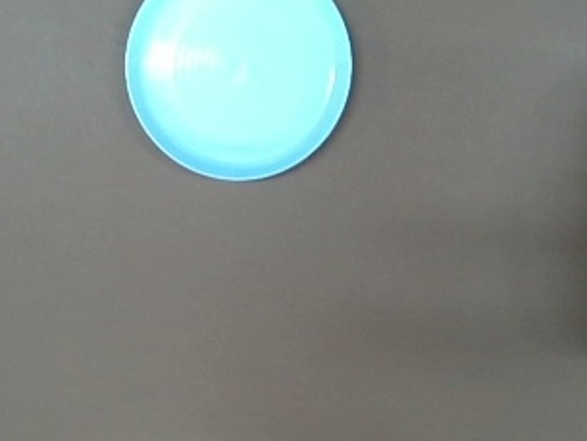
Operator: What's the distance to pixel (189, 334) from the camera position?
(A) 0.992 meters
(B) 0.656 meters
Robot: (B)
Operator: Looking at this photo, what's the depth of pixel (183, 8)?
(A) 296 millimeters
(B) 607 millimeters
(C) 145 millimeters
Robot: (B)
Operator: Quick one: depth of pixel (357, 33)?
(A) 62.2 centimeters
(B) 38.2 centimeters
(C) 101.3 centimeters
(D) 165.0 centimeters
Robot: (A)
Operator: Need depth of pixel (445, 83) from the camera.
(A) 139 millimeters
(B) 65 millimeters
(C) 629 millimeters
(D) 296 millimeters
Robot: (C)
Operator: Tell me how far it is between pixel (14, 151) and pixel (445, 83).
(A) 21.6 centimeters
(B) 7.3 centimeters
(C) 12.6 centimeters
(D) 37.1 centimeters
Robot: (D)
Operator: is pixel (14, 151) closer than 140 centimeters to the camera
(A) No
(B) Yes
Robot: (B)
